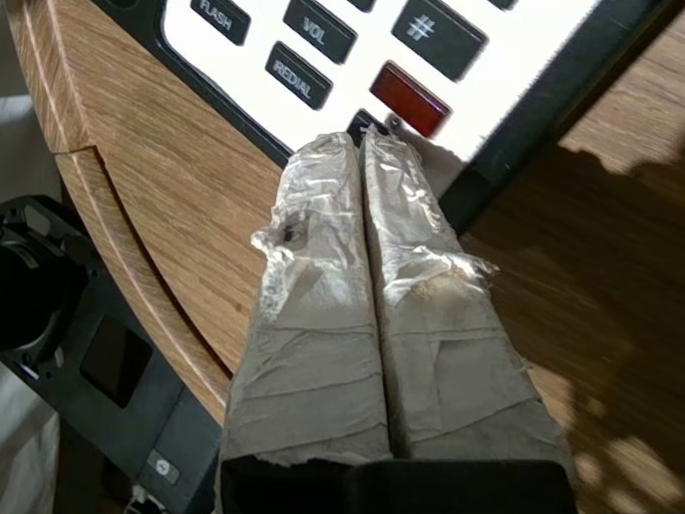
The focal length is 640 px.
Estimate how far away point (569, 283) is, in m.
0.147
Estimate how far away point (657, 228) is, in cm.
13.2
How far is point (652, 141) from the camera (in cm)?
12.6
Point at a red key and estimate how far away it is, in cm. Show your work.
Location: (410, 100)
Endpoints: (378, 76), (440, 126)
Size in the image = sqrt((440 - 378)^2 + (126 - 76)^2) = 80 px
Actual size: about 1.5 cm
Distance = focal length * actual size / size in the image = 640 * 1.5 / 80 = 12.0 cm
